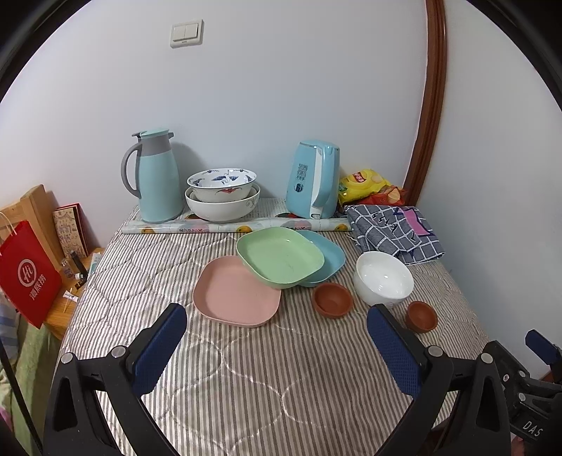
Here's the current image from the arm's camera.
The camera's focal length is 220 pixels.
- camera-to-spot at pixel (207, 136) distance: 21 inches
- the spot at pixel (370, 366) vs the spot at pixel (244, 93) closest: The spot at pixel (370, 366)
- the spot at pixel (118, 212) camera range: 24 inches
